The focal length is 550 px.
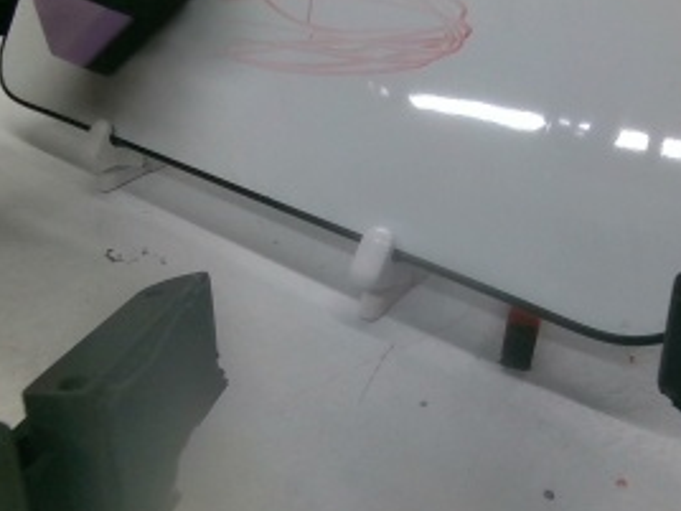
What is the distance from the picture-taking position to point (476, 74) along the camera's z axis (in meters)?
0.190

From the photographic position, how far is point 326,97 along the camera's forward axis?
0.220m

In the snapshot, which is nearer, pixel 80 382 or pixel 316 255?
pixel 80 382

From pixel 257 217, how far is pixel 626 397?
17.5 centimetres

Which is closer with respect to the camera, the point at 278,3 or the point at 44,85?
the point at 278,3

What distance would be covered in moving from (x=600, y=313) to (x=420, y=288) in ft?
0.248

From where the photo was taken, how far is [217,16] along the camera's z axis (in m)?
0.256

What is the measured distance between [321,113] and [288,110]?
0.054 ft

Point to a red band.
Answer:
(524, 319)

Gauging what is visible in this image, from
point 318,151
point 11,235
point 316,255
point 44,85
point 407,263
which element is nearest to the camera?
point 407,263

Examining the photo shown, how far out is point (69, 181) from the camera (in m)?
0.305

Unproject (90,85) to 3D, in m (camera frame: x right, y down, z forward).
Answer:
(-0.128, -0.088, 0.296)

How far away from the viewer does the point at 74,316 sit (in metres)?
0.222

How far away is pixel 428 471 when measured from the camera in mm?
159

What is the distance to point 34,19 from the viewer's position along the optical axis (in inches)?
12.97

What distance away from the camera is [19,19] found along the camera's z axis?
0.338 metres

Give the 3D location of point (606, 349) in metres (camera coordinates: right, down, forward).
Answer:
(0.095, 0.034, 0.189)

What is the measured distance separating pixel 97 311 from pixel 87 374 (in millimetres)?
170
